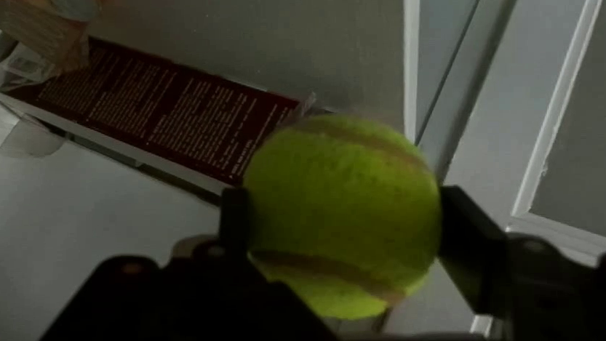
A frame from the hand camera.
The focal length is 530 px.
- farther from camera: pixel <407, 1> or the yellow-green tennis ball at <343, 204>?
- pixel <407, 1>
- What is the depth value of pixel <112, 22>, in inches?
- 16.1 in
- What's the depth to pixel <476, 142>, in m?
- 0.407 m
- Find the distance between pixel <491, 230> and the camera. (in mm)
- 140 mm
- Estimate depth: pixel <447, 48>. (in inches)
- 19.2 in
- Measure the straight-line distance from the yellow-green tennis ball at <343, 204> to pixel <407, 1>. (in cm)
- 14.9 cm
